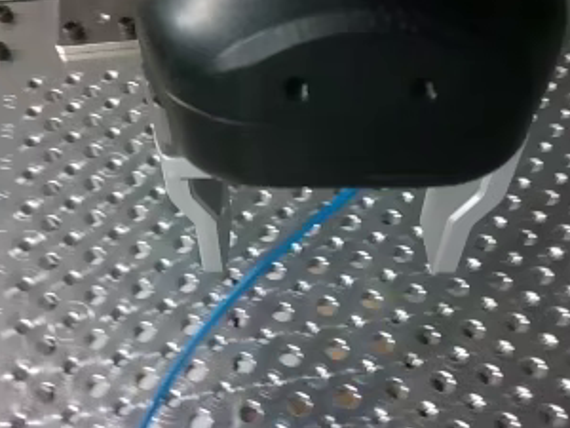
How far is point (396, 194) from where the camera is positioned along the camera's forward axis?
0.286 m

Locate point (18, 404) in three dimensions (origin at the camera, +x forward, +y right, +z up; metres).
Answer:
(0.229, -0.107, -0.076)

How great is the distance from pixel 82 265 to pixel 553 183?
0.232 meters

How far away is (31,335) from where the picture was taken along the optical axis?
24.4 cm

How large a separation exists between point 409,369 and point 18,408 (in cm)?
15.9

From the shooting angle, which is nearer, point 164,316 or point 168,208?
point 164,316

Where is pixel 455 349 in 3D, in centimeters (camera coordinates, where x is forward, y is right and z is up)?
(24.5, 7.3, -5.8)

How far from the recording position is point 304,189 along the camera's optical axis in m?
0.285

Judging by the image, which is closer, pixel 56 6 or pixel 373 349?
pixel 373 349

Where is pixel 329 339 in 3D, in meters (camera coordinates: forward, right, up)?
(0.246, 0.019, -0.054)

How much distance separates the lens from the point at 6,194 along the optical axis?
28.0cm

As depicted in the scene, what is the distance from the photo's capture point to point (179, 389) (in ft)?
0.766

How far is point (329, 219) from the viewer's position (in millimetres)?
278

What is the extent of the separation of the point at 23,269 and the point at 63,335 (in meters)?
0.039

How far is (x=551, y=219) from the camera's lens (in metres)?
0.280

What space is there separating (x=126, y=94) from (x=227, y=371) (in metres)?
0.163

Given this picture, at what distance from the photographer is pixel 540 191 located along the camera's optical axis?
11.36 inches

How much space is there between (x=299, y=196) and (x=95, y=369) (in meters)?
0.122

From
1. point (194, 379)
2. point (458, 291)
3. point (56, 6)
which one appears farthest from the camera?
point (56, 6)

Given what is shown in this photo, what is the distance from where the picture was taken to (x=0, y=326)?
0.807ft

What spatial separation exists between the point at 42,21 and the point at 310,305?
0.233 meters

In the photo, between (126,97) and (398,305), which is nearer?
(398,305)

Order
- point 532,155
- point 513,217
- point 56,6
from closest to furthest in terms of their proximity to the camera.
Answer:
1. point 513,217
2. point 532,155
3. point 56,6
